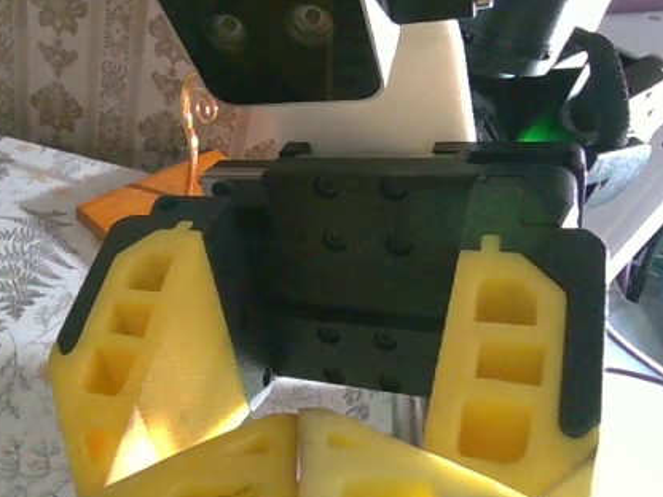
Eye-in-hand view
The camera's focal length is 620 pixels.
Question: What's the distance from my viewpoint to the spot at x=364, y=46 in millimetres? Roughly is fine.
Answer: roughly 116 mm

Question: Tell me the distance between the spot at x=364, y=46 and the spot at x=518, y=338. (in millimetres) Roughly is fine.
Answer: roughly 59 mm

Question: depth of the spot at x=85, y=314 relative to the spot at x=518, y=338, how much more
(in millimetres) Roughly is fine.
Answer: roughly 24 mm

